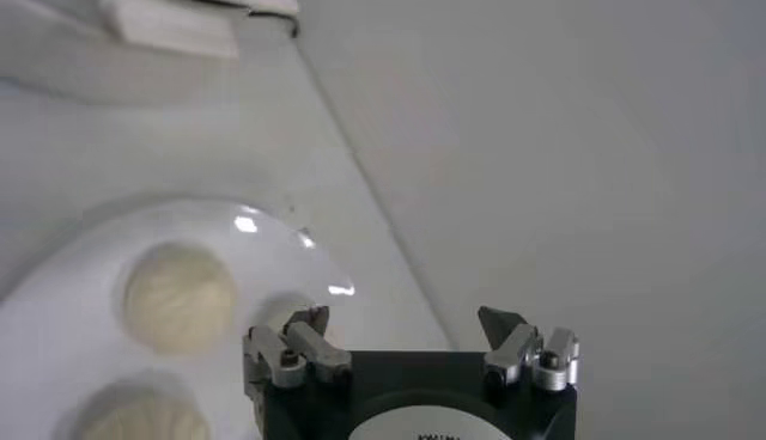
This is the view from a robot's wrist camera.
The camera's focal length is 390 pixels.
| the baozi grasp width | 8.5 cm |
